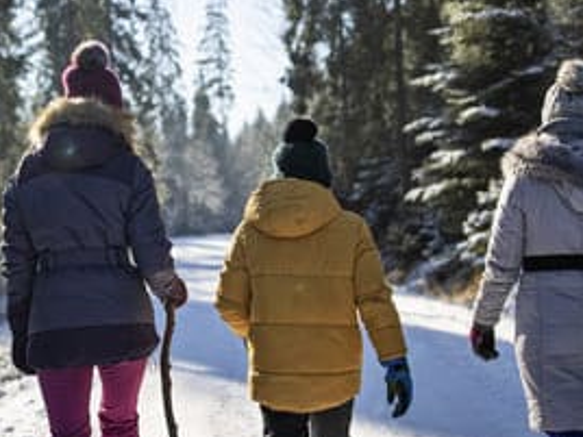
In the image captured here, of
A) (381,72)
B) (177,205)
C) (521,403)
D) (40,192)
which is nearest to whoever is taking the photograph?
(40,192)

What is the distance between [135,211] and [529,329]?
74.4 inches

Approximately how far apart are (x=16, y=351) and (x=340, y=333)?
4.97 ft

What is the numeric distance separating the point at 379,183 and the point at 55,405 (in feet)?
63.3

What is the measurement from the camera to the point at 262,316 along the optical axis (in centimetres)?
380

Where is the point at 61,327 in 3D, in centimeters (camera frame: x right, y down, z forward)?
(-104, 49, 349)

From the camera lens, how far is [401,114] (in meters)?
19.5

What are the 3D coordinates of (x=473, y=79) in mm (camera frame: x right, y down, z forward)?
(3069, -2407, 14330)

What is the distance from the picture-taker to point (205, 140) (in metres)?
67.6

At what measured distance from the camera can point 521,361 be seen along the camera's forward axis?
3873mm

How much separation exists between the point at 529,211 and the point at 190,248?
34130 millimetres

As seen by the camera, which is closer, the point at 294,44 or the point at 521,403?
the point at 521,403

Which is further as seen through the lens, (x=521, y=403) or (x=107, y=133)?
(x=521, y=403)

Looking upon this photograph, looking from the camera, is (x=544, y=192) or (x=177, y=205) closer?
(x=544, y=192)

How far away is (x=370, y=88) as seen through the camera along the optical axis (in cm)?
2449

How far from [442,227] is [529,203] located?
1201cm

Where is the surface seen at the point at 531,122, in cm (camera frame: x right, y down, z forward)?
(392, -159, 1388)

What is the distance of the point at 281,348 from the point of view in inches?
147

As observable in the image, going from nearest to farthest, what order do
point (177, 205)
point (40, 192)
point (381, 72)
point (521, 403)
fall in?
1. point (40, 192)
2. point (521, 403)
3. point (381, 72)
4. point (177, 205)

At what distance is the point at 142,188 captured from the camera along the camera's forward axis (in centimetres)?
373

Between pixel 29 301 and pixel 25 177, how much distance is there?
0.59 meters

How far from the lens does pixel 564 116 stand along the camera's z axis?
156 inches

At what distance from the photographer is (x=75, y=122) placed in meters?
3.66
